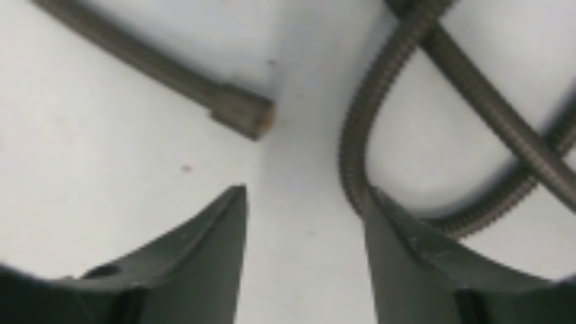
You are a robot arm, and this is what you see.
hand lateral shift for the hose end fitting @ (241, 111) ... left by 3 cm
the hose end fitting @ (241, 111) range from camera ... 19 cm
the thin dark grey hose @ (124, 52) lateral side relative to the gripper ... left
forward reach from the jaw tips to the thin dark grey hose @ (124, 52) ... 8 cm
